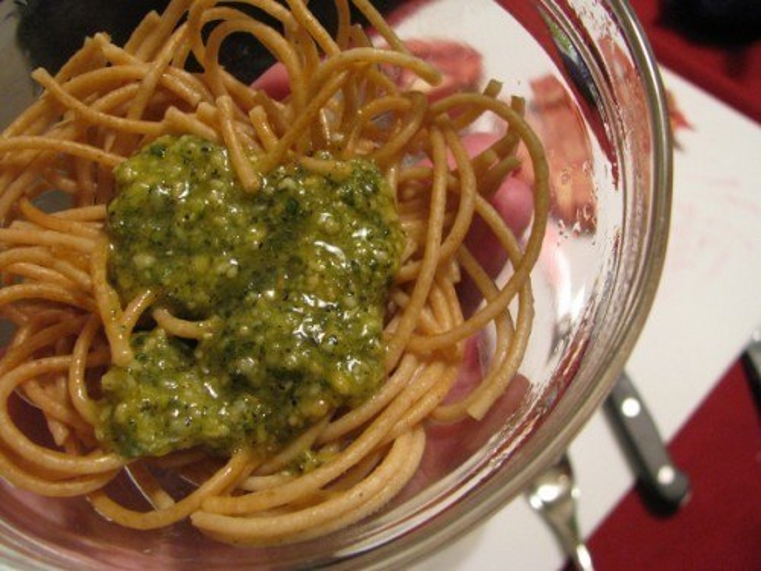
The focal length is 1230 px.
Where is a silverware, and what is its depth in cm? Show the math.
Pixel: (646, 449)
Edges: (617, 381), (675, 510)
Span in the image = √((675 - 617)² + (510 - 381)²) = 141 px
Physical span ≈ 6.5 cm
Distance = focal length · physical span / span in the image = 1230 · 6.5 / 141 = 56.7 cm
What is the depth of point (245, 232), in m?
0.480
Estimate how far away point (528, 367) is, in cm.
50.6
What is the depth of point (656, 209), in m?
0.479
